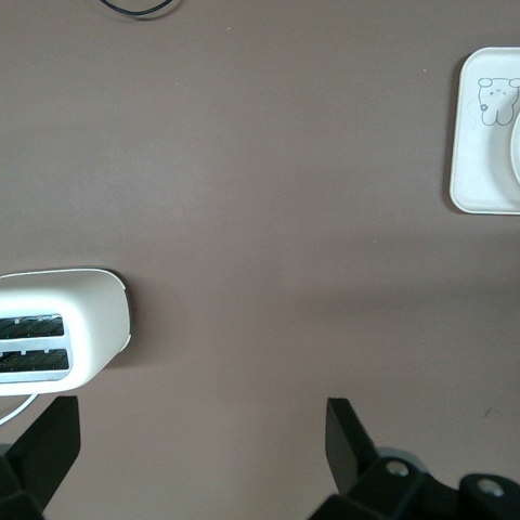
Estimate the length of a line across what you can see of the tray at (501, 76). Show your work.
True span ≈ 22.1 cm
Edge pixels: (503, 213), (517, 48)
Apparent span = √((517 - 503)² + (213 - 48)²) = 166 px
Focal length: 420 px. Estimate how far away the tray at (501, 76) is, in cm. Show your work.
Depth = focal length × true span / apparent span = 420 × 22.1 / 166 = 55.9 cm
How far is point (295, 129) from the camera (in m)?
0.596
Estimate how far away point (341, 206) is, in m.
0.607
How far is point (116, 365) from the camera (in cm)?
65.8
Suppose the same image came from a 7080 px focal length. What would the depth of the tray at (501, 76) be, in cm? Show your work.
Depth = focal length × true span / apparent span = 7080 × 22.1 / 166 = 942.6 cm
